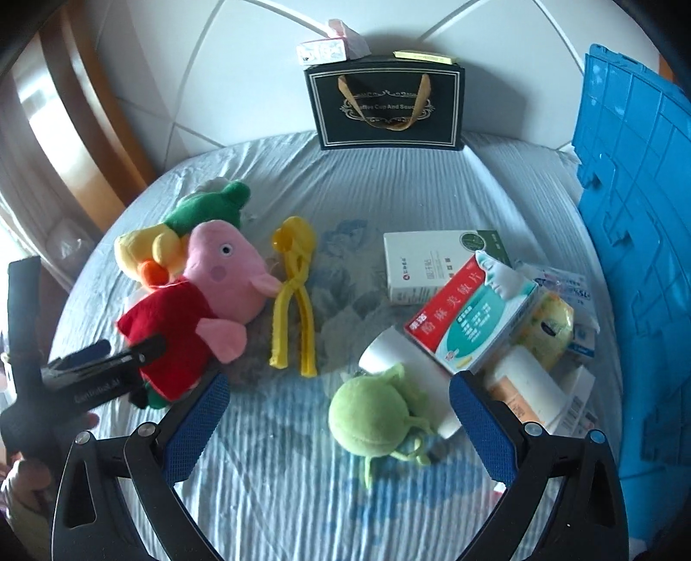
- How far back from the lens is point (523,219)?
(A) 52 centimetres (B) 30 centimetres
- (B)
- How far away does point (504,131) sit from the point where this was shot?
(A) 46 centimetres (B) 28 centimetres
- (A)
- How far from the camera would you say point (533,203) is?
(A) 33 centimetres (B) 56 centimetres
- (A)
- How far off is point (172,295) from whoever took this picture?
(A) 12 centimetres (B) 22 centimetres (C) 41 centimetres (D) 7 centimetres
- (B)
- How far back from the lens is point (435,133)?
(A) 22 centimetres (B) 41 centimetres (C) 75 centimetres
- (B)
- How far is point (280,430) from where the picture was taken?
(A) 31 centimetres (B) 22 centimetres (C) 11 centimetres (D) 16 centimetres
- (B)
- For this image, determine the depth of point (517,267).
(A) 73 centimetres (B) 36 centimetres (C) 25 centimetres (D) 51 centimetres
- (C)
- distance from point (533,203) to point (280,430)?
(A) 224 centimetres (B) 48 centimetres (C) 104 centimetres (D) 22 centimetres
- (B)
